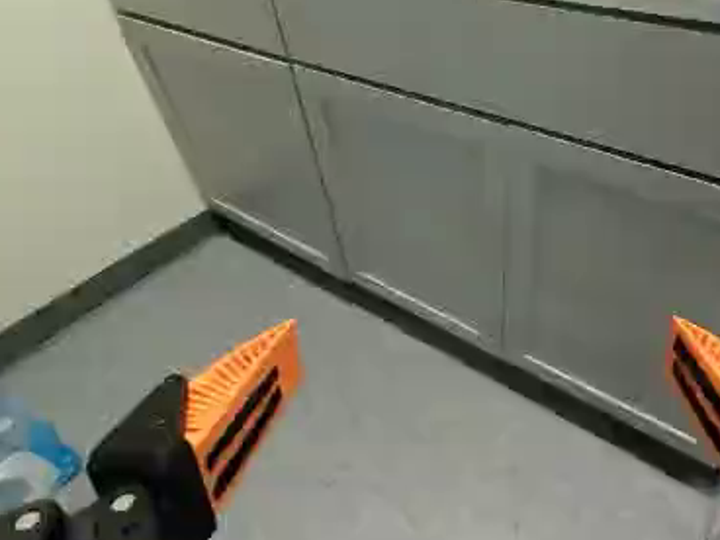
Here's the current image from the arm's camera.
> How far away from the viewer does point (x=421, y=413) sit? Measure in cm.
105.7 cm
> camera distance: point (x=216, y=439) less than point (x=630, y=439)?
yes
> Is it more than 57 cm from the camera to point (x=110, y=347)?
yes
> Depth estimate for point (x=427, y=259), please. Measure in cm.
97.8 cm
